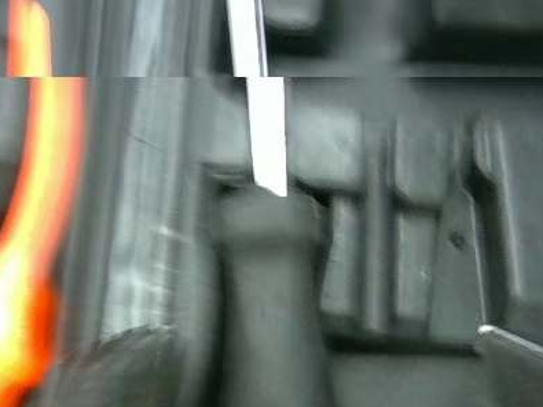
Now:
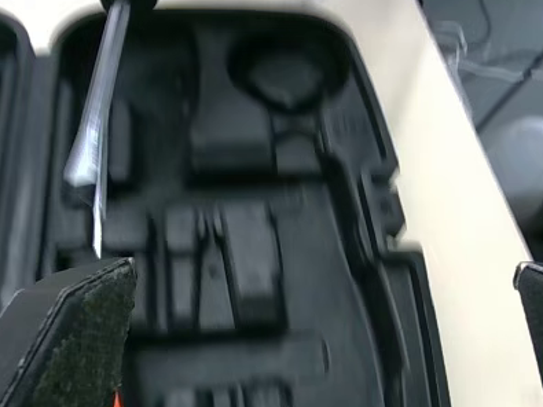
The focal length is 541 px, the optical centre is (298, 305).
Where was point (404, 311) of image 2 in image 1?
out of view
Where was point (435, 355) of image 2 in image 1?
out of view
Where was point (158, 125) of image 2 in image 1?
out of view
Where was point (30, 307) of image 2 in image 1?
on the gripper
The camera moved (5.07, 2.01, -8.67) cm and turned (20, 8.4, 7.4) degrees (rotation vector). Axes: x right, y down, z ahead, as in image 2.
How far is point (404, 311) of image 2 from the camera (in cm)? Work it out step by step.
In image 1: out of view, so can't triangulate
Estimated depth ~ 20.3 cm
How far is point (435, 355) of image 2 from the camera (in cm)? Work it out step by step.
In image 1: out of view, so can't triangulate
Estimated depth ~ 19.1 cm
